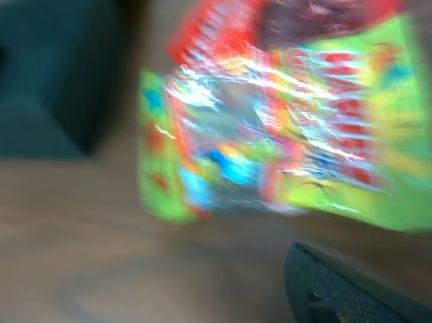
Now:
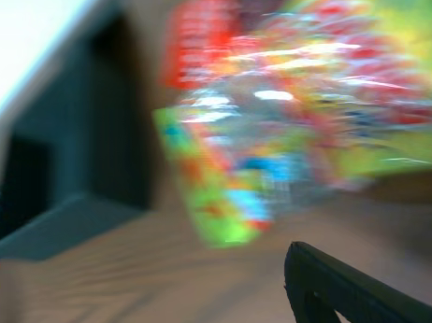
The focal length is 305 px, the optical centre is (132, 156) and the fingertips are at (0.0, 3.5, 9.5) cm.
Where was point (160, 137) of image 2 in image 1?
[139, 97]
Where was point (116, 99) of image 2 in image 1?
[111, 41]
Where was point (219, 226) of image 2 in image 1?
[163, 198]
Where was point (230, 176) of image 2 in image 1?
[189, 159]
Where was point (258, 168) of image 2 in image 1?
[217, 162]
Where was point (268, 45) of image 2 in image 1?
[276, 66]
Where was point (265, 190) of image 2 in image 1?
[215, 184]
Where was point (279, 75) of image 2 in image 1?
[272, 94]
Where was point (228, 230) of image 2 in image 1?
[170, 205]
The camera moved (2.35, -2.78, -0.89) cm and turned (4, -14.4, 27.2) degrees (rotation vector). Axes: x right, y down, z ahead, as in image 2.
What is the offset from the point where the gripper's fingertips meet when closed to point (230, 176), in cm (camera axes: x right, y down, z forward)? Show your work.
Same point in image 1: (189, 159)
Lens distortion: small
Corrected for the turn = (189, 159) rotated by (-4, 14.4, -27.2) degrees = (271, 133)
Shift in y = 133 - 176 = -43 px
Pixels from centre = 133 - 156 = -23 px
Depth = (focal length * move down - pixels from centre * move ahead) / shift = (305 * (-2.78) - (-23) * (-0.89)) / (-43) = (-847.9 - 20.47) / (-43) = -868.37 / (-43) = 20.2 cm
Right of the camera = (x - centre x) * depth / focal length = (230 - 132) * 20.2 / 305 = 6.5 cm
Down from the camera = (y - centre y) * depth / focal length = (176 - 156) * 20.2 / 305 = 1.3 cm
Offset = (right, down, depth) - fingertips = (6.5, 1.3, 20.2) - (0.0, 3.5, 9.5) = (6.5, -2.2, 10.7) cm
Between the fingers? no
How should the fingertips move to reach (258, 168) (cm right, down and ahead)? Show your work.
Same point in image 1: (217, 162)
Lens distortion: small
Corrected for the turn = (217, 162) rotated by (-4, 14.4, -27.2) degrees = (302, 121)
Shift in y = 121 - 168 = -47 px
Pixels from centre = 121 - 156 = -35 px
Depth = (focal length * move down - pixels from centre * move ahead) / shift = (305 * (-2.78) - (-35) * (-0.89)) / (-47) = (-847.9 - 31.15) / (-47) = -879.05 / (-47) = 18.7 cm
Right of the camera = (x - centre x) * depth / focal length = (258 - 132) * 18.7 / 305 = 7.7 cm
Down from the camera = (y - centre y) * depth / focal length = (168 - 156) * 18.7 / 305 = 0.7 cm
Offset = (right, down, depth) - fingertips = (7.7, 0.7, 18.7) - (0.0, 3.5, 9.5) = (7.7, -2.8, 9.2) cm
Between the fingers? no
